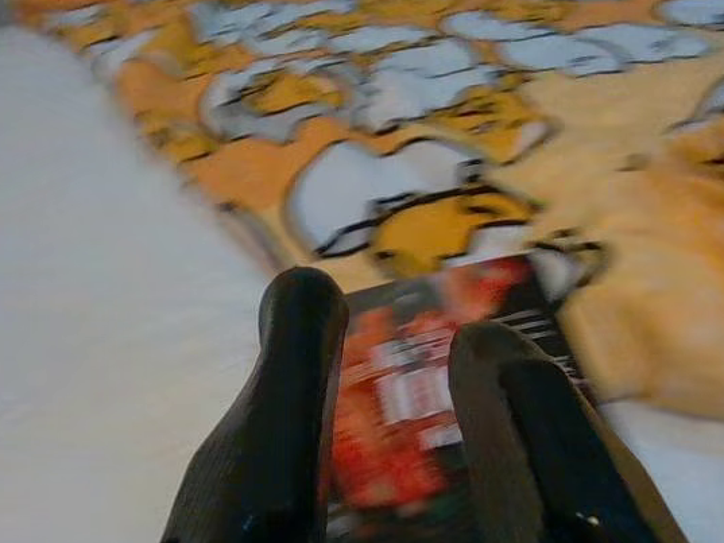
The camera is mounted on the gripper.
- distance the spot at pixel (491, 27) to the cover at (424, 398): 54.2 centimetres.
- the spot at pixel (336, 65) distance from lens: 57.3 centimetres.
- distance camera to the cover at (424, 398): 23.0 centimetres.
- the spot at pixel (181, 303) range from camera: 31.6 centimetres.
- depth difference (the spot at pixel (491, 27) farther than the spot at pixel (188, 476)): 57.2 centimetres.
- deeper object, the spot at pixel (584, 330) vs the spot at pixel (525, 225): The spot at pixel (525, 225).
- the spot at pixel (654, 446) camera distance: 22.3 centimetres.
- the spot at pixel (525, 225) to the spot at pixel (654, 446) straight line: 13.2 centimetres.
